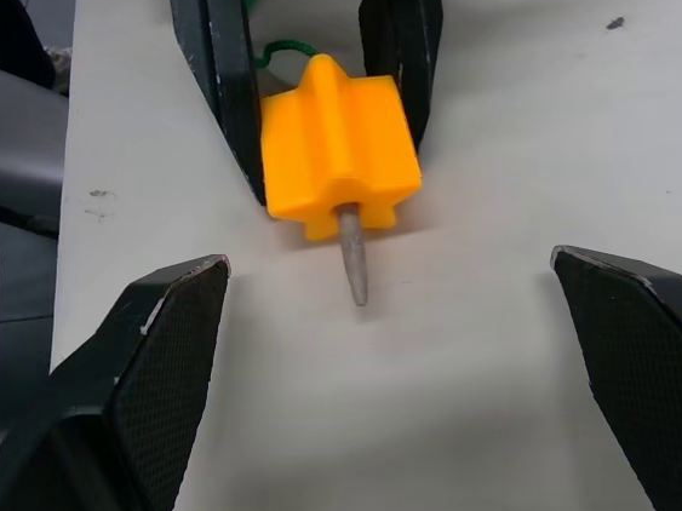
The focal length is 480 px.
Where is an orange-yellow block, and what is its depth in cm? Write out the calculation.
Position in the image: (337, 137)
Opposite edges: (263, 157), (408, 131)
Apparent size = sqrt((408 - 263)**2 + (157 - 131)**2) = 147 px
Real size ~ 3.1 cm
Distance from the camera = focal length * real size / apparent size = 480 * 3.1 / 147 = 10.1 cm
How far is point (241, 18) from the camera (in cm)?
10.1
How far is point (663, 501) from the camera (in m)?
0.07
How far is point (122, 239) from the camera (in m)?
0.11
